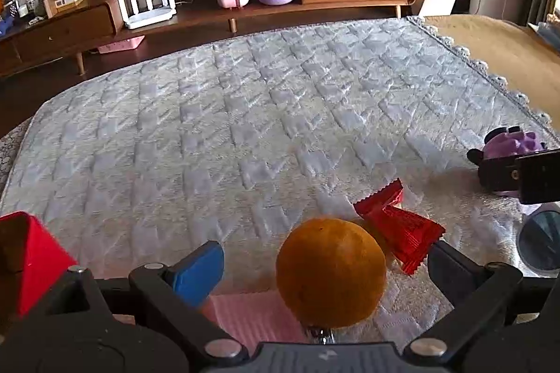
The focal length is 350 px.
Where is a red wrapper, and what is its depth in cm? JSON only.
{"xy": [409, 233], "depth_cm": 19.4}
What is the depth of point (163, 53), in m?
1.473
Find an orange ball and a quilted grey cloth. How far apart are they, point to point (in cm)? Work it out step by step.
Orange ball: at (330, 270), depth ≈ 14.3 cm
Quilted grey cloth: at (237, 139), depth ≈ 27.7 cm
Difference in the image plane ≈ 9.7 cm
Depth difference = 27.7 - 14.3 = 13.4 cm
Distance = sqrt(difference in the image plane^2 + depth difference^2) = sqrt(9.7^2 + 13.4^2) = 16.5 cm
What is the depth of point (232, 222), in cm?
22.0
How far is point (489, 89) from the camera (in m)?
0.338
